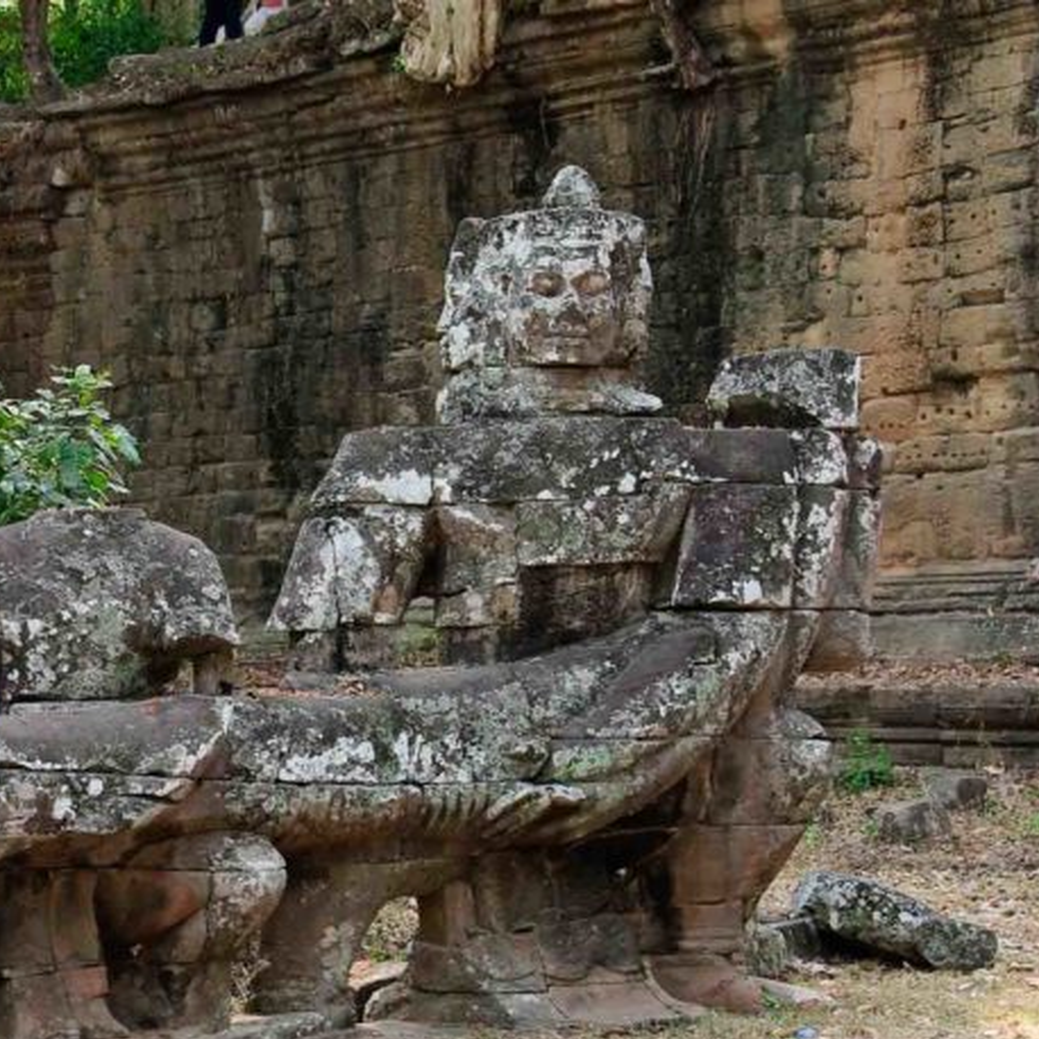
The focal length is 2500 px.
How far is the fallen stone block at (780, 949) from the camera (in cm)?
836.7
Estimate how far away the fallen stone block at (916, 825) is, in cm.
1174.2
